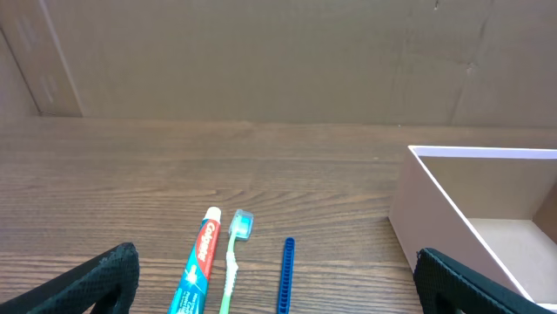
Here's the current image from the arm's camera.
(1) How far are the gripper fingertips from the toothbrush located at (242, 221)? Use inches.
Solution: 9.6 in
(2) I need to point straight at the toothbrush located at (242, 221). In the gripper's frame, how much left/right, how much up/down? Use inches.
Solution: Left by 1.7 in, then down by 5.5 in
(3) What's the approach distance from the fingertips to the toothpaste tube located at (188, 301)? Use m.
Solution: 0.093 m
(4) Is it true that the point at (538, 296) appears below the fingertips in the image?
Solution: Yes
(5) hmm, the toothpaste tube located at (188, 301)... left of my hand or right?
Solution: Left
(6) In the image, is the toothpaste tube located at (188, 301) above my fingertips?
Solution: No
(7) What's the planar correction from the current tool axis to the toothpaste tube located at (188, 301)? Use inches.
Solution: Left by 3.1 in, then down by 5.8 in
